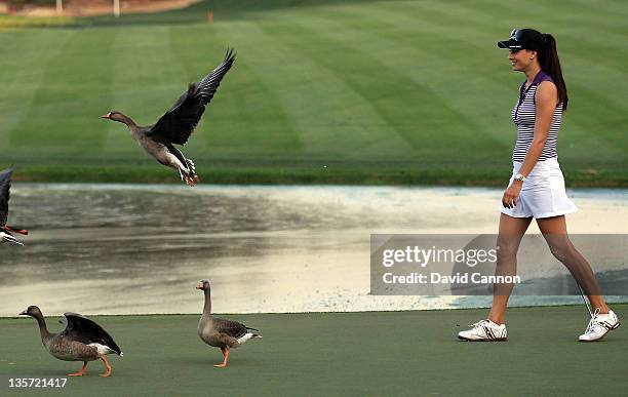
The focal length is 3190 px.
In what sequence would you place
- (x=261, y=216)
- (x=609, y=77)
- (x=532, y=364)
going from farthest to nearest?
1. (x=609, y=77)
2. (x=261, y=216)
3. (x=532, y=364)

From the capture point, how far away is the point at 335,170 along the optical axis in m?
51.4

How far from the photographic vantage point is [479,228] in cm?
3787

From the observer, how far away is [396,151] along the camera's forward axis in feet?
191

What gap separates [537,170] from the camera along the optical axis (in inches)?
789

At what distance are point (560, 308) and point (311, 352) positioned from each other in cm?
519

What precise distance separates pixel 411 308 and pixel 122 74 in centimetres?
5021

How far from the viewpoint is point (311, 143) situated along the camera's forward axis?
195 feet

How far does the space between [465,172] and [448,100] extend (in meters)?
17.5

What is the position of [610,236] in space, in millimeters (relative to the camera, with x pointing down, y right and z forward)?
(433, 3375, 36375)

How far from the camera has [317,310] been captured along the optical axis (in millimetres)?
26219

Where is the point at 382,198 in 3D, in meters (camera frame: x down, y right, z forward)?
(0.00, 0.97, 45.44)

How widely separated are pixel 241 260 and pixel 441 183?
54.4ft

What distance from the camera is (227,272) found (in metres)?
31.3

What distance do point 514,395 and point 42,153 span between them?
43509 millimetres

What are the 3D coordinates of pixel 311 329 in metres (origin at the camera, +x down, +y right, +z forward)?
(0.91, -0.02, 22.06)

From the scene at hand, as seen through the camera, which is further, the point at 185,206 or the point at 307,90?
the point at 307,90

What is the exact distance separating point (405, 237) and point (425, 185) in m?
13.4

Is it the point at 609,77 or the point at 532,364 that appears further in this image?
the point at 609,77

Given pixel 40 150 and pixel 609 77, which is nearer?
pixel 40 150

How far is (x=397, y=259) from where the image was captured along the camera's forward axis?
31203 mm

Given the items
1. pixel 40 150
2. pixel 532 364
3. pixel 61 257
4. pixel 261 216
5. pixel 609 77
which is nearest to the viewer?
pixel 532 364

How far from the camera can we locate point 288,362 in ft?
61.4
